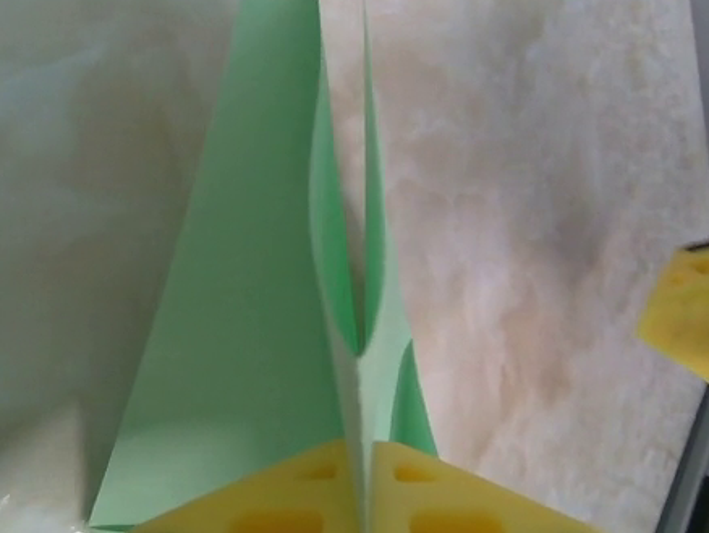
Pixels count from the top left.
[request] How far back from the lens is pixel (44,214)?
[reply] 10.5 cm
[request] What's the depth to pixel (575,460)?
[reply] 27.7 cm
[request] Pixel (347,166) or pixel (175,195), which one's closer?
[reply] Pixel (175,195)
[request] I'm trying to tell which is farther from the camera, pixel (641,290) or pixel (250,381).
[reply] Pixel (641,290)
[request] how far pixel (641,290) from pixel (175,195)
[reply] 30.5 cm
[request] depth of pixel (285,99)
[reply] 14.3 cm
